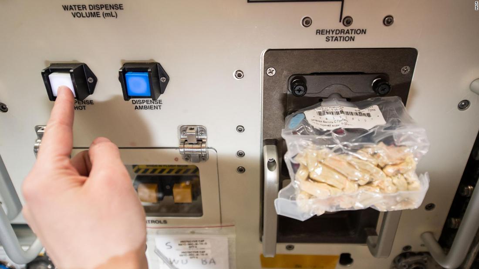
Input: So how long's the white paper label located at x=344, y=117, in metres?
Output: It comes to about 0.070 m.
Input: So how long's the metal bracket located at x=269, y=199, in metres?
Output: It comes to about 0.109 m.
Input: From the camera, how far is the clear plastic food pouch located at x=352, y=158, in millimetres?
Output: Maybe 353 mm.
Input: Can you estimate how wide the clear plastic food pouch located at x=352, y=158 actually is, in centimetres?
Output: 12.1 cm, roughly.
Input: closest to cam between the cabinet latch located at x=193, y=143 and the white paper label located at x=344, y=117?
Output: It's the white paper label.
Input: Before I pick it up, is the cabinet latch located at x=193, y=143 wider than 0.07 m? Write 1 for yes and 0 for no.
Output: 0
